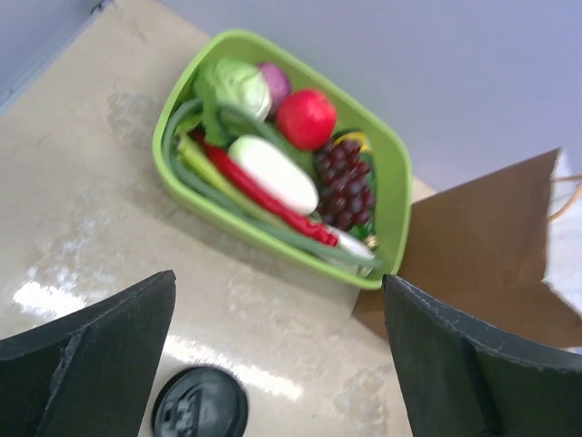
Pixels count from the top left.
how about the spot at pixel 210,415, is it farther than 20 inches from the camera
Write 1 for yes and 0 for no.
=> 0
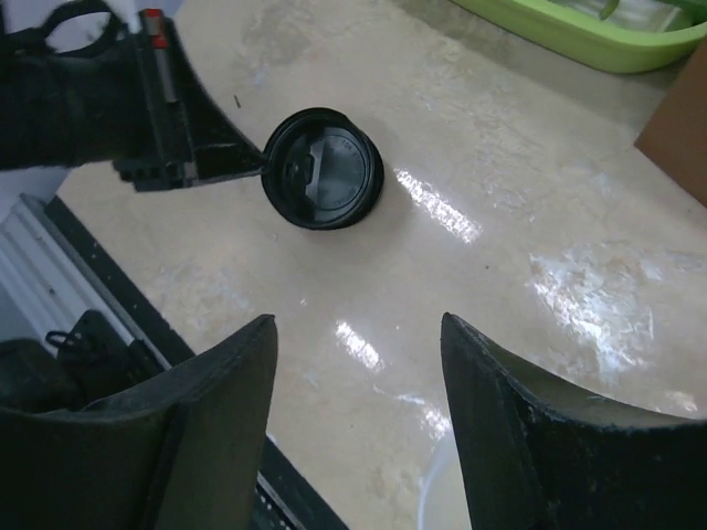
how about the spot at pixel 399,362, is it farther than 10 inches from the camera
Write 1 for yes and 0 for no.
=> 1
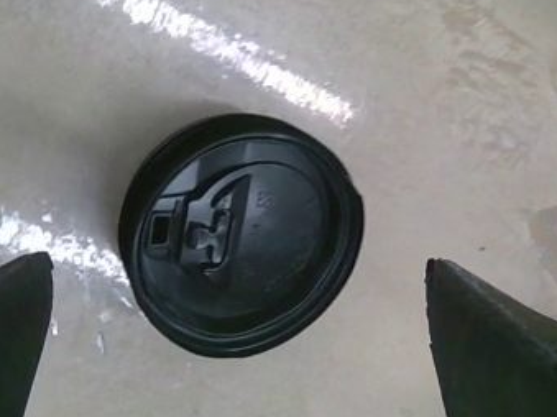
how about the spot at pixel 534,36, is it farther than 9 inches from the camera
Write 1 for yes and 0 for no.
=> 1
